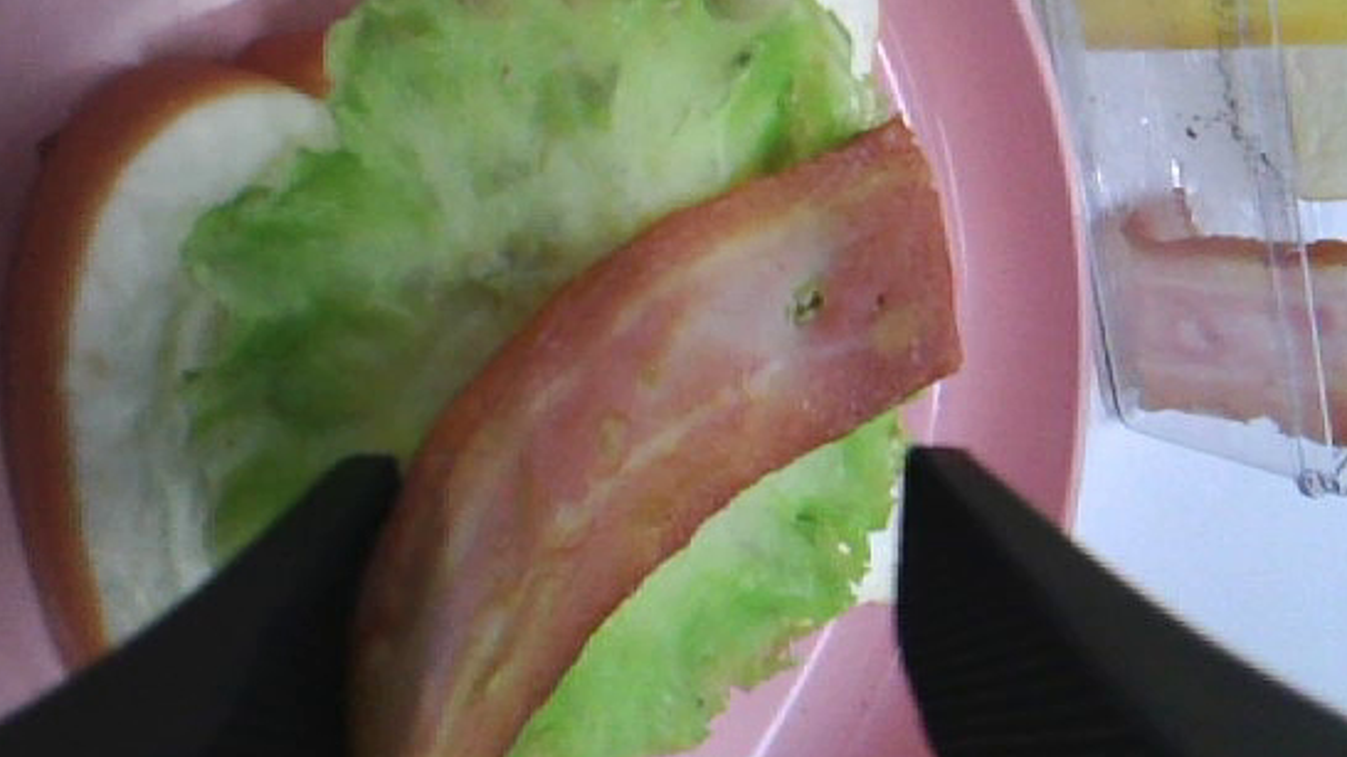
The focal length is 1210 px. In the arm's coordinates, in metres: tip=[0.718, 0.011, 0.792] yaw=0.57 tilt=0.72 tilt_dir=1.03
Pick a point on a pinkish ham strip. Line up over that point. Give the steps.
Pinkish ham strip: at (1197, 294)
Where the gripper would land: (572, 505)
Offset right in the image: about 0.186 m
Offset up in the image: about 0.008 m
Image right, in the arm's axes = (cos(yaw), sin(yaw)) = (cos(0.57), sin(0.57)) = (0.842, 0.540)
Image up, in the arm's axes = (-sin(yaw), cos(yaw)) = (-0.540, 0.842)
Move = offset right * image right + offset up * image up = 0.186 * (0.842, 0.540) + 0.008 * (-0.540, 0.842) = (0.152, 0.107) m
New position = tip + move = (0.718, 0.011) + (0.152, 0.107) = (0.870, 0.118) m
Length of the move = sqrt(0.152^2 + 0.107^2) = 0.186 m
Lined up to begin with (within 0.02 m)? 0.186 >= 0.02, so no
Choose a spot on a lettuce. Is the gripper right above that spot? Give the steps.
Lettuce: at (539, 92)
Where the gripper would land: (572, 505)
Offset right in the image: about 0.012 m (as if seen from straight overhead; perspective puts the point's pixel left of the landing spot)
Offset up in the image: about 0.045 m
Image right, in the arm's axes = (cos(yaw), sin(yaw)) = (cos(0.57), sin(0.57)) = (0.842, 0.540)
Image up, in the arm's axes = (-sin(yaw), cos(yaw)) = (-0.540, 0.842)
Move = offset right * image right + offset up * image up = 0.012 * (0.842, 0.540) + 0.045 * (-0.540, 0.842) = (-0.014, 0.044) m
New position = tip + move = (0.718, 0.011) + (-0.014, 0.044) = (0.704, 0.055) m
Length of the move = sqrt((-0.014)^2 + 0.044^2) = 0.046 m
Lined up (within 0.02 m)? 0.046 >= 0.02, so no
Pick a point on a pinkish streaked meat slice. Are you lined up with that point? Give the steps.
Pinkish streaked meat slice: at (780, 309)
Where the gripper would land: (572, 505)
Offset right in the image: about 0.048 m
Offset up in the image: about 0.016 m
Image right, in the arm's axes = (cos(yaw), sin(yaw)) = (cos(0.57), sin(0.57)) = (0.842, 0.540)
Image up, in the arm's axes = (-sin(yaw), cos(yaw)) = (-0.540, 0.842)
Move = offset right * image right + offset up * image up = 0.048 * (0.842, 0.540) + 0.016 * (-0.540, 0.842) = (0.032, 0.039) m
New position = tip + move = (0.718, 0.011) + (0.032, 0.039) = (0.750, 0.050) m
Length of the move = sqrt(0.032^2 + 0.039^2) = 0.050 m
Lined up (within 0.02 m)? 0.050 >= 0.02, so no
